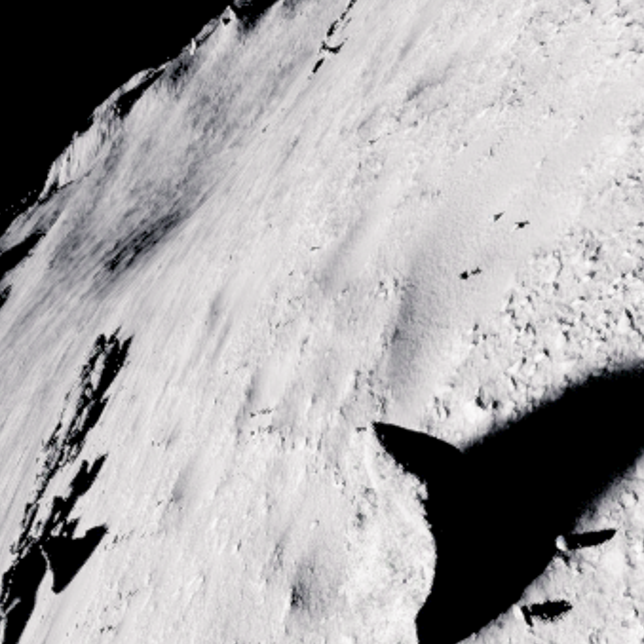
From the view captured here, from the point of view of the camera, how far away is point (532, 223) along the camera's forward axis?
276 cm

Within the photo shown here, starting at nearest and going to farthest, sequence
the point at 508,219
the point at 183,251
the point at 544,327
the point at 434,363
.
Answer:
the point at 544,327 → the point at 434,363 → the point at 508,219 → the point at 183,251

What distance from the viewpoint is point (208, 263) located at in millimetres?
11768

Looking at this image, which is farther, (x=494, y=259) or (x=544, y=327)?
(x=494, y=259)

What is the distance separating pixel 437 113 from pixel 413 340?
98.6 inches

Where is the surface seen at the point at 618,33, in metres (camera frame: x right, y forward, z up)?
(1.38, 3.17, 1.34)

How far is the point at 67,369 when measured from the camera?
2871cm

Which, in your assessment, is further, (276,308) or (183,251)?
(183,251)

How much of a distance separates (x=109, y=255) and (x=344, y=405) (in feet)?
195

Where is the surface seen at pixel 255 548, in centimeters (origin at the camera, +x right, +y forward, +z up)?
(-38, 325, -126)

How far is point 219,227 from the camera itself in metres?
14.1

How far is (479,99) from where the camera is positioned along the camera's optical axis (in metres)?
4.26

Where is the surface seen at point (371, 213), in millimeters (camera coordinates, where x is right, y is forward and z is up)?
(344, 4738, 790)

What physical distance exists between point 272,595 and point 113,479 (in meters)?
6.07

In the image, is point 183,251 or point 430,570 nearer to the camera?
point 430,570

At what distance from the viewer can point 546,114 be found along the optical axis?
10.7 ft

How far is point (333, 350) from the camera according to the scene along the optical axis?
153 inches

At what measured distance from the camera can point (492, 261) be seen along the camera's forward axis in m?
2.86

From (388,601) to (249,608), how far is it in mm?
1248

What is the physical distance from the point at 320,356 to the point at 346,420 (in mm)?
896

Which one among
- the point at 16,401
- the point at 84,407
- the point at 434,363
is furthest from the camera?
the point at 16,401

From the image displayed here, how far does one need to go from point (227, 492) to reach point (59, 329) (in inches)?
1558

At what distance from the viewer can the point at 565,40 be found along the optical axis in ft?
12.0
